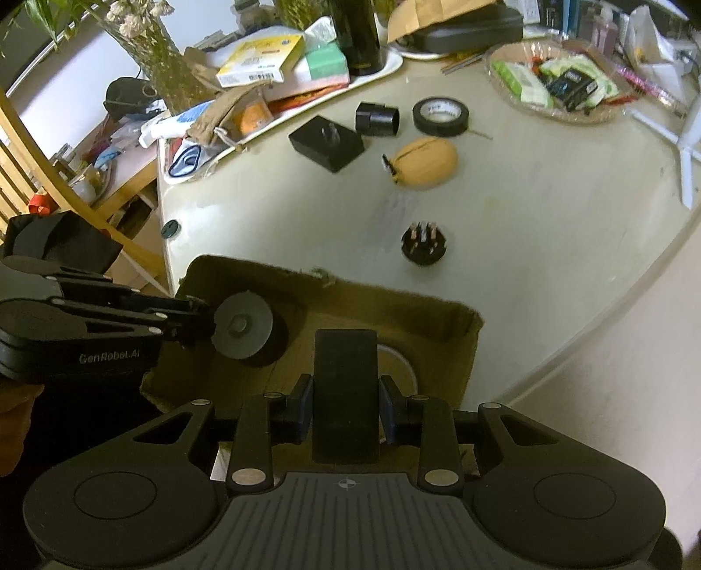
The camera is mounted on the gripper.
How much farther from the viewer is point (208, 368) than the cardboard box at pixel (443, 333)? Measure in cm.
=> 5.2 cm
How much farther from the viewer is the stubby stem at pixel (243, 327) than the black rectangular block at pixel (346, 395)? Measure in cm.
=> 12.5 cm
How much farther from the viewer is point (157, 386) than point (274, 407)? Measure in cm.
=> 13.6 cm
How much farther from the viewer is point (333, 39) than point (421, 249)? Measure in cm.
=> 12.5 cm
